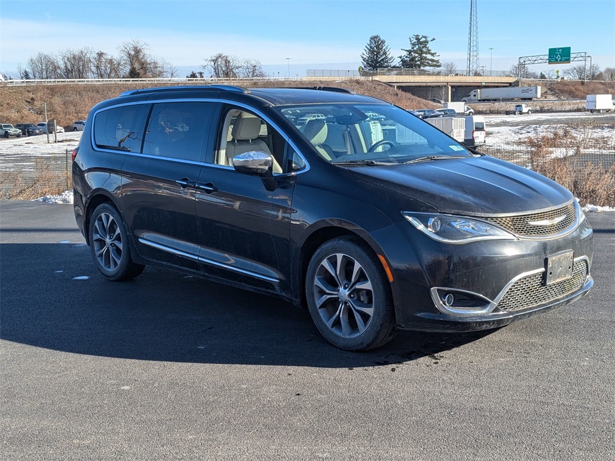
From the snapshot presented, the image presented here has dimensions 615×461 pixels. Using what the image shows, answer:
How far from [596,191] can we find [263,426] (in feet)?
31.8

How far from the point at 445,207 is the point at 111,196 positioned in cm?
377

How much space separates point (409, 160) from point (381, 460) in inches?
102

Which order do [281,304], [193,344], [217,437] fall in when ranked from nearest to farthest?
[217,437]
[193,344]
[281,304]

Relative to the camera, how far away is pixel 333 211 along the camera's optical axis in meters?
4.55

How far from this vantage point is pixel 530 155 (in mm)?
14477

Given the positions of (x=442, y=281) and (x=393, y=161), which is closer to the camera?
(x=442, y=281)

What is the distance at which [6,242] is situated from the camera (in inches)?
369

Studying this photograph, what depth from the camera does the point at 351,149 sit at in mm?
5168

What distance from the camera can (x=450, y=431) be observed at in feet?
11.2

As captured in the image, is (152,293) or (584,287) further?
(152,293)

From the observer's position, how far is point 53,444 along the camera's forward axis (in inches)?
134

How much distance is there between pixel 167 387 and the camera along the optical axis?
413 centimetres

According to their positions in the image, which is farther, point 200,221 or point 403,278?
point 200,221

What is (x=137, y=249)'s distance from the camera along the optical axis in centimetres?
647

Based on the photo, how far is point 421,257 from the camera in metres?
4.15

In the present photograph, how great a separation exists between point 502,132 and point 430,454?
4052 cm

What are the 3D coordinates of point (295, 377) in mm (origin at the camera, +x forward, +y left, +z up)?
(4230, 79, -941)

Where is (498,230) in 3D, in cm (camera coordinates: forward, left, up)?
(421, -121, 0)

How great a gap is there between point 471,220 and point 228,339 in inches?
80.7

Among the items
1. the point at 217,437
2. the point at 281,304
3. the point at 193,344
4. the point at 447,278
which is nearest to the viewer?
the point at 217,437

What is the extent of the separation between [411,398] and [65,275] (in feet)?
15.7

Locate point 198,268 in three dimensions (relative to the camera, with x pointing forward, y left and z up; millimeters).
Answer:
(5738, 944, -325)
